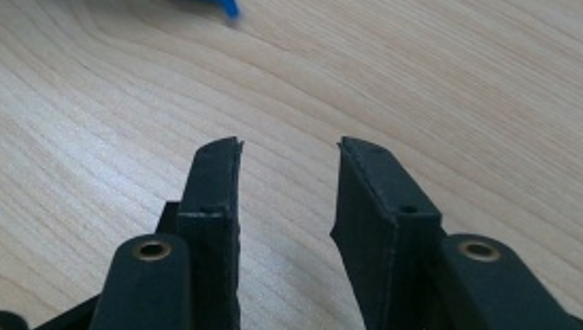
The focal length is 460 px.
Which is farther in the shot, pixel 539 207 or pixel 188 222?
pixel 539 207

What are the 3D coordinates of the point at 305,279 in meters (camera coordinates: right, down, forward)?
(0.003, 0.032, 0.131)

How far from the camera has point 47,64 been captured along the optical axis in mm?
160

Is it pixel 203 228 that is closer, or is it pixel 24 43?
pixel 203 228

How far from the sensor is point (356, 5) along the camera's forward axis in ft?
0.634

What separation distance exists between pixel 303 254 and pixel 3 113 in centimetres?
11.0

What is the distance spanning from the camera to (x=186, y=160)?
0.146 meters

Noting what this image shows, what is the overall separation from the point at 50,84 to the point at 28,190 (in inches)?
1.67

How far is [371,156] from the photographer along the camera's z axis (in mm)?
94

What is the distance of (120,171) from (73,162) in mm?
15

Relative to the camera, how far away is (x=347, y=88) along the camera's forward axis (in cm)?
16.9

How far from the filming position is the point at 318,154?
153 millimetres

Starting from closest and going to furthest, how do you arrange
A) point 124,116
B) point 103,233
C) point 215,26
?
point 103,233 → point 124,116 → point 215,26

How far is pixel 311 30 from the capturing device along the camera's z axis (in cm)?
18.3

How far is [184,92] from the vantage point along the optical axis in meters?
0.160

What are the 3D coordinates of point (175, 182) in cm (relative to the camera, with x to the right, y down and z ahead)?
(-3.6, 0.5, 14.2)

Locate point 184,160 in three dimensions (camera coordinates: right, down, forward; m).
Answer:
(-0.035, -0.001, 0.146)

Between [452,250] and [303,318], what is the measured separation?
0.212ft

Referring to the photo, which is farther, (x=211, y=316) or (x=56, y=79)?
(x=56, y=79)

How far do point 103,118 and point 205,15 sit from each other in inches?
2.38

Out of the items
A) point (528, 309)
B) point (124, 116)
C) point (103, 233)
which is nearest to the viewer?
point (528, 309)

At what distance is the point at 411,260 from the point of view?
0.250 feet

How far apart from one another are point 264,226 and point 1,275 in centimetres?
7.4
